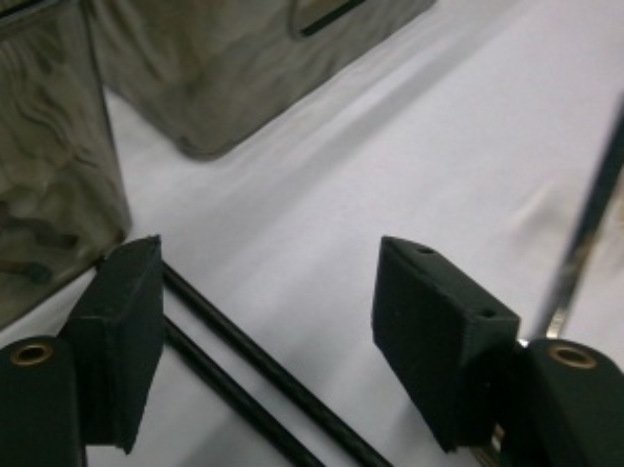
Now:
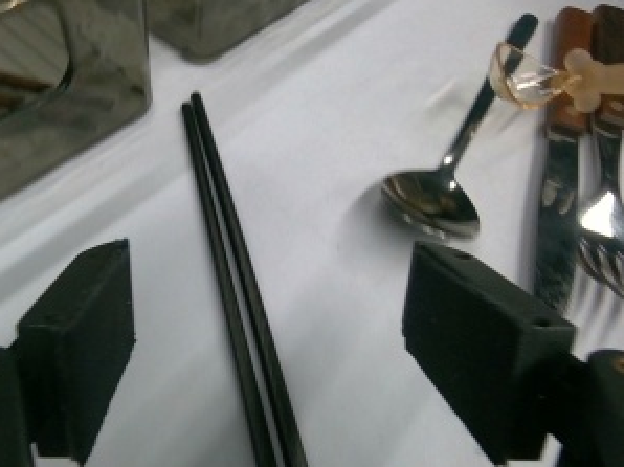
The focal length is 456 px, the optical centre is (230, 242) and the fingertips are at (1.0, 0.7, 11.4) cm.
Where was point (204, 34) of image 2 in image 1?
[207, 129]
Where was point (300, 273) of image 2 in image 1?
out of view
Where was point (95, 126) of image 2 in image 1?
[48, 279]
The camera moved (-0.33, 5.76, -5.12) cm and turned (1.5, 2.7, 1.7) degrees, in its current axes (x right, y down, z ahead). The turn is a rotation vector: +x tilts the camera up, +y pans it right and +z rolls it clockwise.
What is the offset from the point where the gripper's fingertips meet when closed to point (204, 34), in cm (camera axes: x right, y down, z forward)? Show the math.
Match in image 1: (207, 129)
Lens distortion: small
Corrected for the turn = (207, 129) rotated by (-1.5, -2.7, -1.7) degrees = (182, 142)
Parallax in y = 142 - 34 = 108 px
Pixels from centre = 142 - 242 = -100 px
Depth = (focal length * move down - pixels from centre * move ahead) / parallax = (456 * 5.76 - (-100) * (-5.12)) / 108 = (2626.56 - 512) / 108 = 2114.56 / 108 = 19.6 cm
Right of the camera = (x - centre x) * depth / focal length = (204 - 230) * 19.6 / 456 = -1.1 cm
Down from the camera = (y - centre y) * depth / focal length = (34 - 242) * 19.6 / 456 = -8.9 cm
From the fingertips = (right, down, depth) - fingertips = (-1.1, -8.9, 19.6) - (1.0, 0.7, 11.4) = (-2.1, -9.6, 8.2) cm
Between the fingers? no
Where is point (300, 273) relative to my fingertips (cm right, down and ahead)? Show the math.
Match in image 1: out of view, so can't triangulate
Depth by eye ≈ 15.5 cm
Right of the camera = (x - centre x) * depth / focal length = (300 - 230) * 15.5 / 456 = 2.4 cm
Down from the camera = (y - centre y) * depth / focal length = (273 - 242) * 15.5 / 456 = 1.1 cm
From the fingertips = (right, down, depth) - fingertips = (2.4, 1.1, 15.5) - (1.0, 0.7, 11.4) = (1.4, 0.4, 4.1) cm
Between the fingers? no
